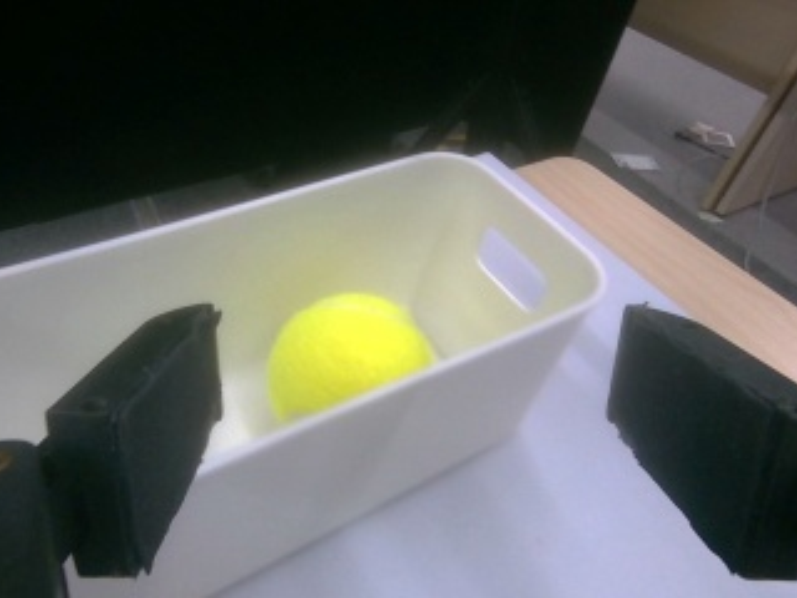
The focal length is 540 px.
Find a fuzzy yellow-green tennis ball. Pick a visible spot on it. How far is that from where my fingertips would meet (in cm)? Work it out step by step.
Where the fingertips would meet: pixel (410, 330), depth ~ 11.2 cm
Fuzzy yellow-green tennis ball: pixel (352, 342), depth ~ 20.5 cm
Forward = object depth - fingertip depth = 20.5 - 11.2 = 9.3 cm
Right of the fingertips ~ -1.5 cm
Down from the fingertips ~ 1.0 cm
Straight-line distance = sqrt(forward**2 + right**2 + down**2) = sqrt(9.3**2 + (-1.5)**2 + 1.0**2) = 9.5 cm
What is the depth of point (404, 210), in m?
0.240
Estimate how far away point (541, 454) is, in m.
0.243
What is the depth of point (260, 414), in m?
0.243
